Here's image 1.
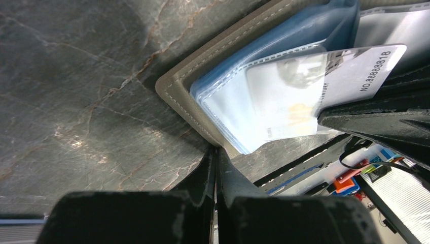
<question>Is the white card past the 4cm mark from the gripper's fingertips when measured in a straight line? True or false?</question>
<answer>true</answer>
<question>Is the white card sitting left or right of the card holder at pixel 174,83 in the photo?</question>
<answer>right</answer>
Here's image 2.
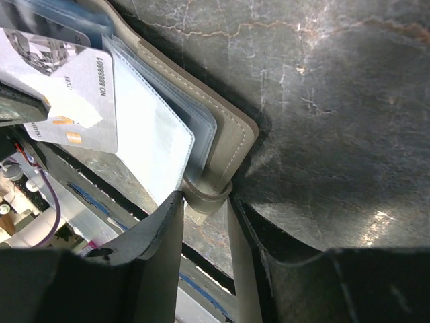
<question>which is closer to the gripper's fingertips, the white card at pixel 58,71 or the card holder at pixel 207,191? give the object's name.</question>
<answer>the card holder</answer>
